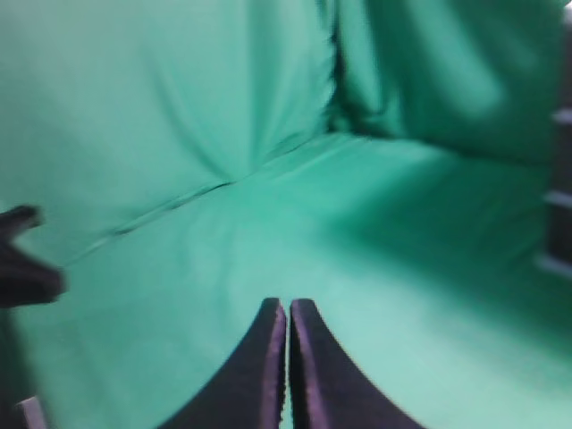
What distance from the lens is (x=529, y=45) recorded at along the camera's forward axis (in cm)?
64.1

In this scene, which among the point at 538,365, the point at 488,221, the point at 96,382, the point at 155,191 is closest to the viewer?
the point at 538,365

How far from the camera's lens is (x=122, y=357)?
0.543 metres

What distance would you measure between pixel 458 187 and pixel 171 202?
493 millimetres

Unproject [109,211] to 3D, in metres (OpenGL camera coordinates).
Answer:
(-0.292, -0.022, -0.722)

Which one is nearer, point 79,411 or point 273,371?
point 273,371

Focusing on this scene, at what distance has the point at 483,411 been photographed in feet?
1.302

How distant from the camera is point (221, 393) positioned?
2.87 inches

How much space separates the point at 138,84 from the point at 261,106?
0.237 m

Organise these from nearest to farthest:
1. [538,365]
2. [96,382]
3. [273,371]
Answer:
[273,371] → [538,365] → [96,382]

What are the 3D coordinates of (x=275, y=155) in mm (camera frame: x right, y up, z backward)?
(-26, 89, -922)

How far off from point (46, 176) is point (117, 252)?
0.606ft

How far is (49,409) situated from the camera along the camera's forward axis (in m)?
0.496

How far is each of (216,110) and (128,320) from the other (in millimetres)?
372

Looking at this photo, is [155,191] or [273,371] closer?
[273,371]

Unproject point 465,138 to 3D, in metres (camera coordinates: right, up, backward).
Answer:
(0.319, 0.108, -0.794)

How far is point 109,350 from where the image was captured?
0.560 meters

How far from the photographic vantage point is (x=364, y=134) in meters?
0.980

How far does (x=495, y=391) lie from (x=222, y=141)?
1.889 ft

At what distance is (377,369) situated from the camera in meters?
0.458

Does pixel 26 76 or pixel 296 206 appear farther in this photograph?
pixel 296 206

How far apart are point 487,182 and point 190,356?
1.720ft

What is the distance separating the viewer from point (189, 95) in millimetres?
723
